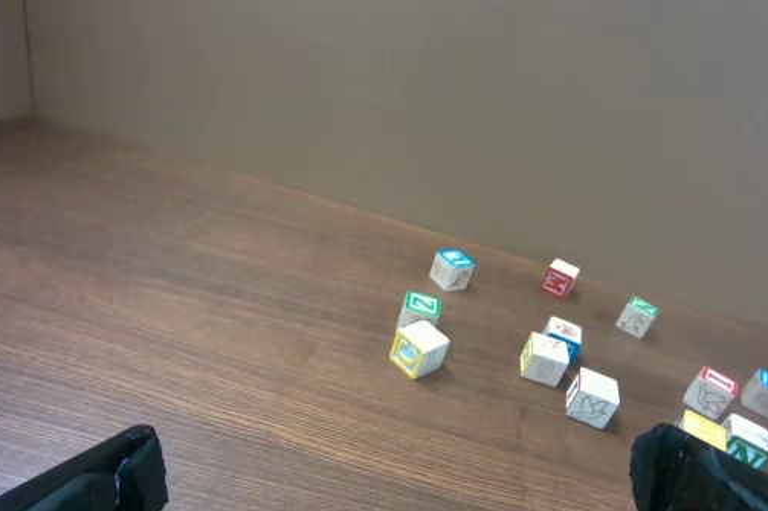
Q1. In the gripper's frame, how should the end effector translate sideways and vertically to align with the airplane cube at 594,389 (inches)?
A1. 5.6 inches right; 6.7 inches down

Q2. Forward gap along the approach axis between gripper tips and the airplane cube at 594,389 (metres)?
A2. about 0.228 metres

